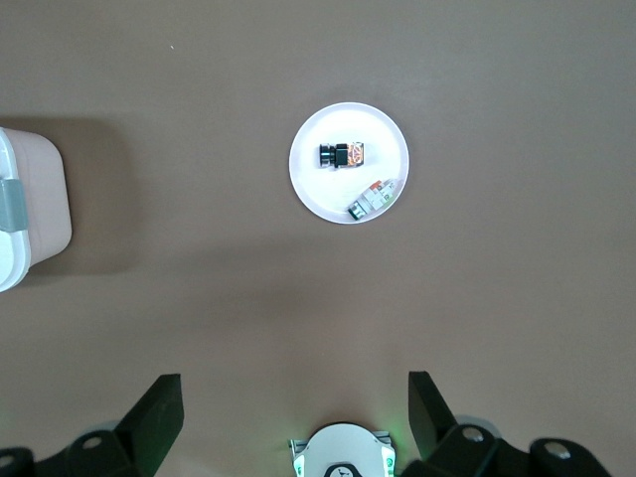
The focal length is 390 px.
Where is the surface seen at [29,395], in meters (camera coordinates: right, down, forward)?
(-0.538, 0.287, 0.705)

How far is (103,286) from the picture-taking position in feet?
2.163

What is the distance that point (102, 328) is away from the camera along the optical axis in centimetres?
67.5

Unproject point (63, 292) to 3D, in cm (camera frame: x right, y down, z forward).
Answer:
(-44.7, 9.2, 66.3)

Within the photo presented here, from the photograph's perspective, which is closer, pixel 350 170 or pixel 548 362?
pixel 350 170

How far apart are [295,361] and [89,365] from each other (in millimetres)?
374

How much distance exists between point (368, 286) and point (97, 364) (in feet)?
1.661

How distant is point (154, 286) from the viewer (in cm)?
65.7

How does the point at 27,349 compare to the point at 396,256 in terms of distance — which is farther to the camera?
the point at 27,349

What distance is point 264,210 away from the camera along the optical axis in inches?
24.69

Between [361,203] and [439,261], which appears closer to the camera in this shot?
[361,203]

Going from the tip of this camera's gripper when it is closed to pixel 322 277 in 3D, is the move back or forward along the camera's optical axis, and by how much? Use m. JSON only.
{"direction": "forward", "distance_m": 0.484}

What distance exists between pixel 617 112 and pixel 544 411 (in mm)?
520

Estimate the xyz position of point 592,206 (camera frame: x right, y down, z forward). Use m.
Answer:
(0.439, -0.055, 0.614)

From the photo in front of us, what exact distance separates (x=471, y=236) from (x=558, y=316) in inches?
8.40

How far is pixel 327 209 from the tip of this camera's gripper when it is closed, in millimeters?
467

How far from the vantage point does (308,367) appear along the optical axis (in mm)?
682

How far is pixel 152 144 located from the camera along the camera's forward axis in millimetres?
609

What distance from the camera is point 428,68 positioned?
1.895 feet

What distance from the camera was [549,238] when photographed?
0.626 m

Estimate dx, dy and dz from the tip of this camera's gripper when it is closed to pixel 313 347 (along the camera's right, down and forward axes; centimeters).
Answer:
(-0.1, 12.8, 51.0)

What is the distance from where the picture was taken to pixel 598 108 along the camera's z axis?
0.584m

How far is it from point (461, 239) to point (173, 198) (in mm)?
476

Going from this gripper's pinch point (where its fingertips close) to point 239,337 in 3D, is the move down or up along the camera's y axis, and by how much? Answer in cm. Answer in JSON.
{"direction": "down", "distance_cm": 11.1}

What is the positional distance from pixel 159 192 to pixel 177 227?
0.063 meters
